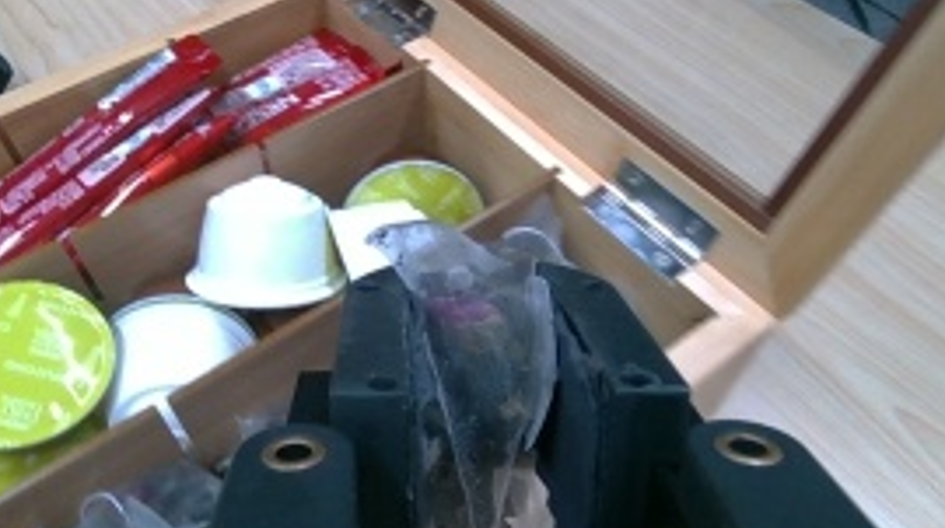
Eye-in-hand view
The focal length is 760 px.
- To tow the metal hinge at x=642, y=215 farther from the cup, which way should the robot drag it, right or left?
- right
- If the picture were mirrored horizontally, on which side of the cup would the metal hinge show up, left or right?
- left
